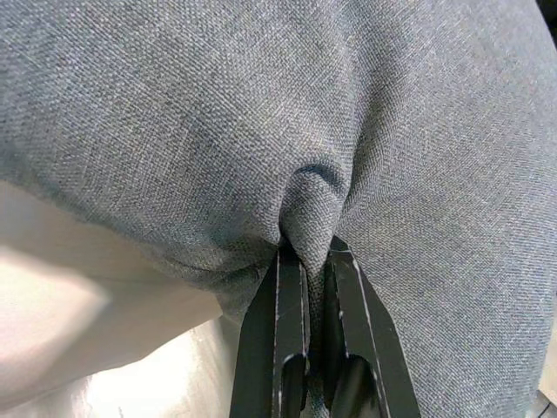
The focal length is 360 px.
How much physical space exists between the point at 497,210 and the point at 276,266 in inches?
3.25

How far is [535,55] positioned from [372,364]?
0.462 feet

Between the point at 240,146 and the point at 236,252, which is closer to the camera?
the point at 240,146

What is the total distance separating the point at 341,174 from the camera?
90 mm

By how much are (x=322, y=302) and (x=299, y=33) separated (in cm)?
6.4

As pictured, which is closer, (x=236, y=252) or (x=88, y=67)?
(x=88, y=67)

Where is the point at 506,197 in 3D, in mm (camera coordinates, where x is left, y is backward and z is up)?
(-76, -120, 3)

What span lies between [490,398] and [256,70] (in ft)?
0.343

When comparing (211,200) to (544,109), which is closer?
(211,200)

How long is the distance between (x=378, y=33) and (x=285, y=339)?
0.267ft

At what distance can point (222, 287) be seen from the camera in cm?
10.6

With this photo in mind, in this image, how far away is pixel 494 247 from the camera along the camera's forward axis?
11.4cm

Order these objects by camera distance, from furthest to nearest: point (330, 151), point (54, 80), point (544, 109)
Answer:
1. point (544, 109)
2. point (330, 151)
3. point (54, 80)

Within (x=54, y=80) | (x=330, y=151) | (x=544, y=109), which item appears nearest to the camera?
(x=54, y=80)

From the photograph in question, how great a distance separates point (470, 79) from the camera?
0.116m

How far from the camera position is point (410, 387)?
0.062 meters

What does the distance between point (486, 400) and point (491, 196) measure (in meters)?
0.062

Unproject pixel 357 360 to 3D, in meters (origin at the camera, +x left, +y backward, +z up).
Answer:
(-0.014, -0.067, -0.029)

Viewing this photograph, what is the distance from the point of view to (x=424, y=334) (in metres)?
0.097

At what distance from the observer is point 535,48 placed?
13.9 cm

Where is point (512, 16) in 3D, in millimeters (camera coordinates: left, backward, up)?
(-87, -133, 71)

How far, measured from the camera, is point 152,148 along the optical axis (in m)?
0.073

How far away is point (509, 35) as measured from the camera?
0.428ft
